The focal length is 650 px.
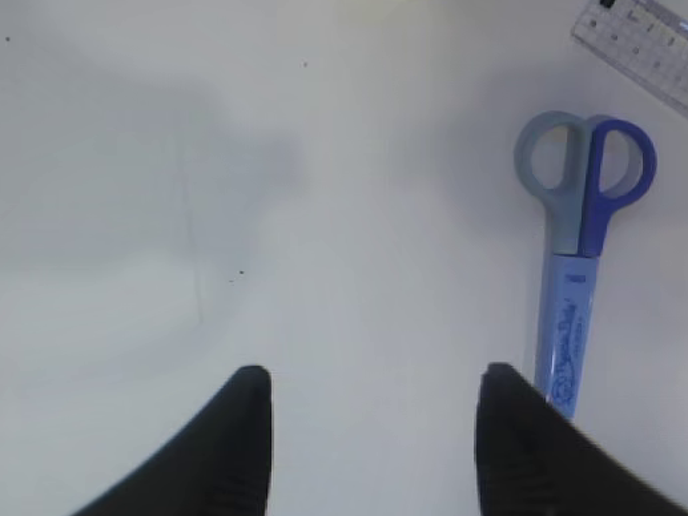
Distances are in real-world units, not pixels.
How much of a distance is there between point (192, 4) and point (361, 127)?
7.4 cm

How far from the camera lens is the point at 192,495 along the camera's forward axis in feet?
0.257

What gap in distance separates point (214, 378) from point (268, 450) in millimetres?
138

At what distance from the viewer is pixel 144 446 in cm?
24.8

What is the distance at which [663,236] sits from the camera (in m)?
0.264

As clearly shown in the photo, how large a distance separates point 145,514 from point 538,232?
0.212m

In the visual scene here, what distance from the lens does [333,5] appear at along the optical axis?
0.241m

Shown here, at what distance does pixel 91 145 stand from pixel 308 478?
14.8 centimetres

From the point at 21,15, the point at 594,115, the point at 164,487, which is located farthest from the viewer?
the point at 594,115

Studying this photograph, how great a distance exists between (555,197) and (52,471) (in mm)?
214

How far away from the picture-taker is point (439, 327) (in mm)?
257

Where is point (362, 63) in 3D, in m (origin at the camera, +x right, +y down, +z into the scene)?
(0.007, -0.073, 0.244)

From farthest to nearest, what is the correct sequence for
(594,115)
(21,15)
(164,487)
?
(594,115)
(21,15)
(164,487)

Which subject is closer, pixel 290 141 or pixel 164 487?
pixel 164 487

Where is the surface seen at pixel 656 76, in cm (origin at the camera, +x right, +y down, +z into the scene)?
(12.4, -7.2, 25.6)

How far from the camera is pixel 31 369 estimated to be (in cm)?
24.1

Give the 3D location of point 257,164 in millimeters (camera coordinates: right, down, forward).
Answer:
(-32, -35, 243)

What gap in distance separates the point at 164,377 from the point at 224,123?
96mm

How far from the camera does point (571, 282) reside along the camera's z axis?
0.253 metres

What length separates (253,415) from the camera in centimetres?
10.2

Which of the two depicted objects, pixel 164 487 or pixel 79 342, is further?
pixel 79 342

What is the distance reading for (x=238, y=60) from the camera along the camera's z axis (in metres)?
0.239
